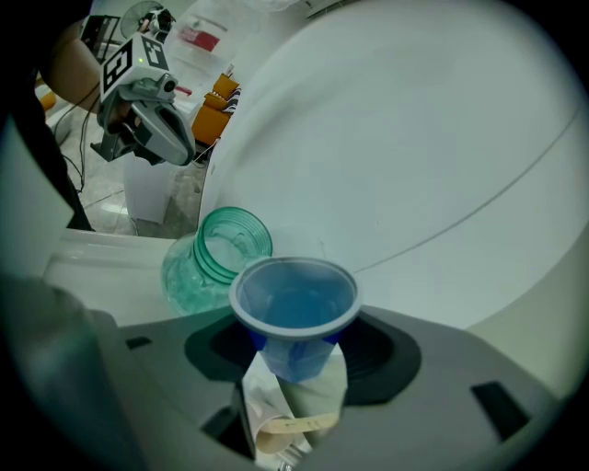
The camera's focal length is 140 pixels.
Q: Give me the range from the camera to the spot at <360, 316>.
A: approximately 2.4 inches
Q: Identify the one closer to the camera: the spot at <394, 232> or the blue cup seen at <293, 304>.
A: the blue cup seen at <293, 304>
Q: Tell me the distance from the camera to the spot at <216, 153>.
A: approximately 40.4 inches
